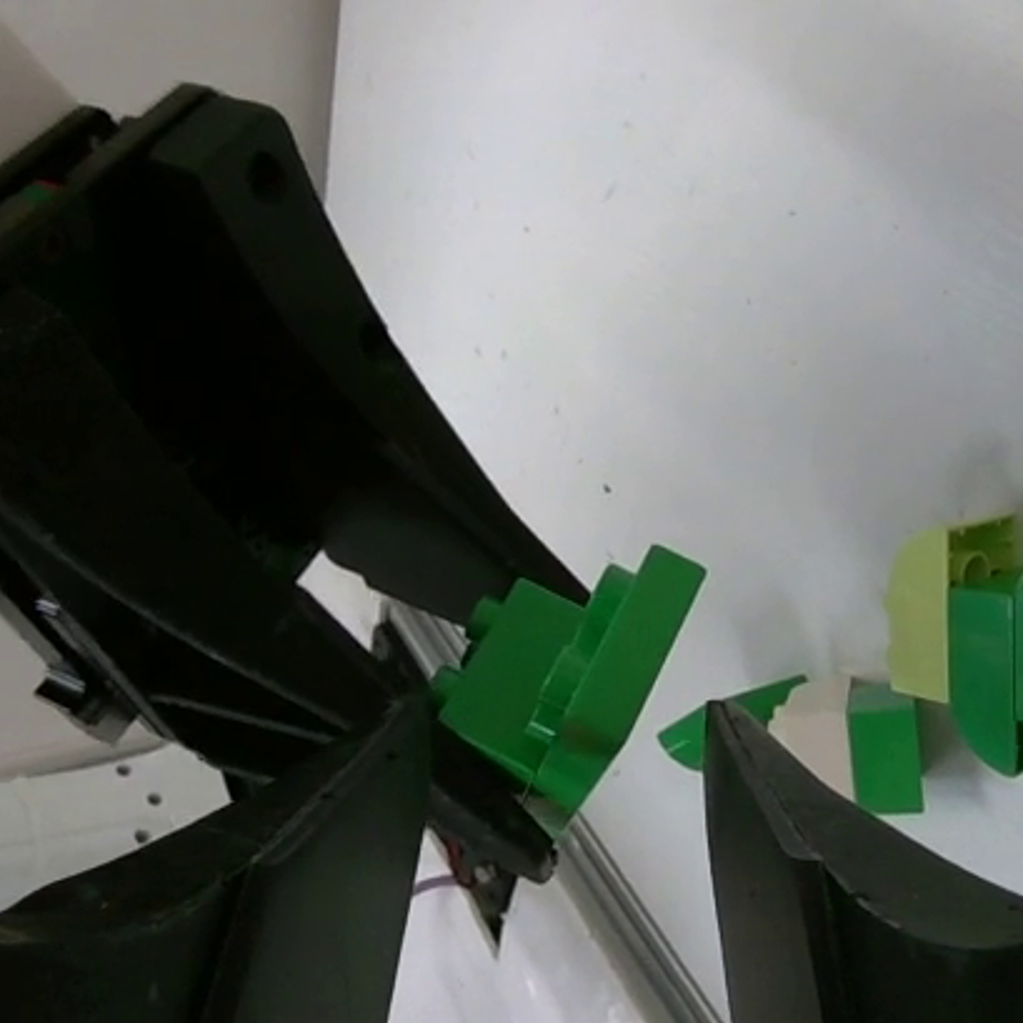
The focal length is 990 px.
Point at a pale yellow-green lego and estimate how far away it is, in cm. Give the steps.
Location: (944, 556)
Opposite edges: (892, 685), (975, 522)
Apparent span = √((975 − 892)² + (685 − 522)²) = 183 px
Real span ≈ 5.0 cm
Depth = focal length × real span ÷ apparent span = 990 × 5.0 ÷ 183 = 27.0 cm
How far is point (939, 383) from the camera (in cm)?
27.9
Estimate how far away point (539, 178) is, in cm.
42.5
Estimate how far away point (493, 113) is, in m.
0.445
